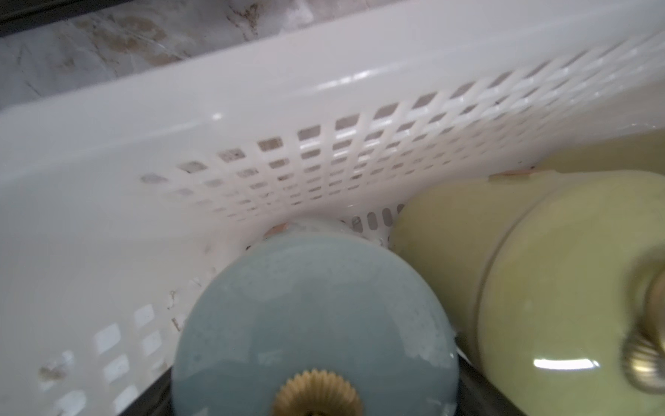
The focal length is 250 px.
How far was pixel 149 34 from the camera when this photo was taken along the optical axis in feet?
0.45

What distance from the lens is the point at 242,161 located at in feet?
0.22

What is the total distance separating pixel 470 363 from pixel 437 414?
2.1 cm

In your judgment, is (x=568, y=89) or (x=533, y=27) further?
(x=568, y=89)

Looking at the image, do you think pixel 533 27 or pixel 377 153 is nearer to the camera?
pixel 533 27

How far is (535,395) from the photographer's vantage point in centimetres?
6.4

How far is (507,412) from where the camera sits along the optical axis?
0.06 meters

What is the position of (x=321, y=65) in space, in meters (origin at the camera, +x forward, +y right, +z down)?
(0.049, -0.002, -0.026)

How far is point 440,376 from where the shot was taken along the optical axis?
0.06 m

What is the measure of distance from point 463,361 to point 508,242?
3.6 cm

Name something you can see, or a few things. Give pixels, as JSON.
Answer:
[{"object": "pale blue tea canister", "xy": [315, 314]}]

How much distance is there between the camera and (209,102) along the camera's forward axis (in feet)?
0.15

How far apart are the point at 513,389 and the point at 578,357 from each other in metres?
0.02

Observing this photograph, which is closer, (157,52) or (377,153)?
(377,153)

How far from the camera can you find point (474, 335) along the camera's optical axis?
7.4cm

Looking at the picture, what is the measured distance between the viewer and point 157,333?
3.66 inches

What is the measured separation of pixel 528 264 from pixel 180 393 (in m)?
0.10

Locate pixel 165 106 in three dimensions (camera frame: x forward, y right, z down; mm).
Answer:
(46, -31, -18)
